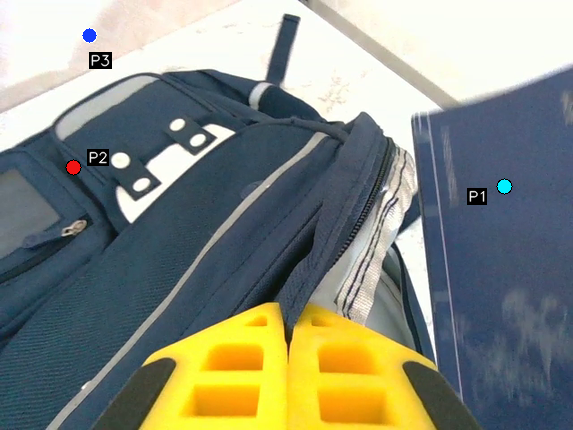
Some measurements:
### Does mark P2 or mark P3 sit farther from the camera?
Mark P3

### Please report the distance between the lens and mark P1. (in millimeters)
187mm

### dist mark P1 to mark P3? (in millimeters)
456mm

